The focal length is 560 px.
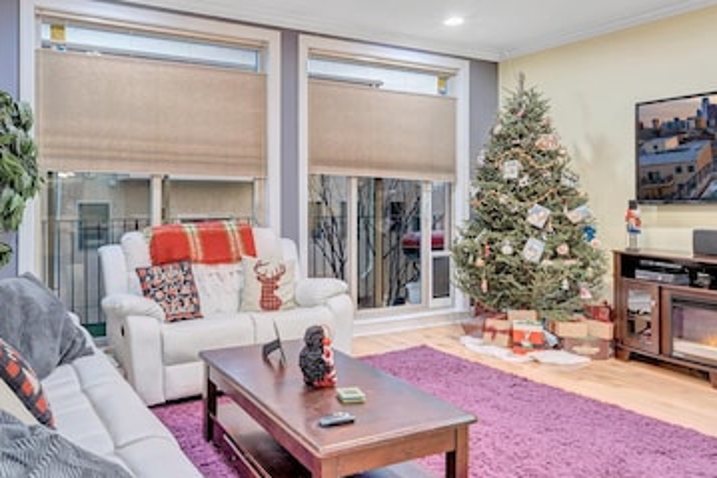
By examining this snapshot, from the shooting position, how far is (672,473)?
268 centimetres

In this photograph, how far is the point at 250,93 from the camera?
4.39 meters

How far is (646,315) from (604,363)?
17.7 inches

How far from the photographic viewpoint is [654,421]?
10.7 ft

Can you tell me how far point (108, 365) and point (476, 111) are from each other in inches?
176

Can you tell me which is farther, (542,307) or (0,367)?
(542,307)

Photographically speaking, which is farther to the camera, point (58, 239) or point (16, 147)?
point (58, 239)

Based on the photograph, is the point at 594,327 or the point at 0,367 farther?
the point at 594,327

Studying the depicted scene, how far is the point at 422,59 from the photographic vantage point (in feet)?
17.8

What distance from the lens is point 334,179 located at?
508 cm

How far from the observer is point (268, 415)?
2.02 metres

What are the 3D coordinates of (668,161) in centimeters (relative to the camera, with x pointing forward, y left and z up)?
(467, -230, 60)

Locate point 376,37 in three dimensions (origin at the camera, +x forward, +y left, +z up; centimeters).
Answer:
(500, -13, 179)

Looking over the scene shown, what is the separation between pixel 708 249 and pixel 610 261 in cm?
97

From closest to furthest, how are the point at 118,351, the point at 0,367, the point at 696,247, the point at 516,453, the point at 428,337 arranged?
1. the point at 0,367
2. the point at 516,453
3. the point at 118,351
4. the point at 696,247
5. the point at 428,337

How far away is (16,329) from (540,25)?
4639 mm

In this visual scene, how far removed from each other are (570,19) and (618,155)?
1.20 metres

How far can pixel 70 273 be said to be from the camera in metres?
3.85

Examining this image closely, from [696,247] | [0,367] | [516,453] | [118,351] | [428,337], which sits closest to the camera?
[0,367]

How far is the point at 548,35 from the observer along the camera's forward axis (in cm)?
532

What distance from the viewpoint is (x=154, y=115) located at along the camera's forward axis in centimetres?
394

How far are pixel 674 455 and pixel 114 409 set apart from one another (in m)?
2.49

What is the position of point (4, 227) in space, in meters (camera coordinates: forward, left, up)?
(3.08, 2.11, 0.07)
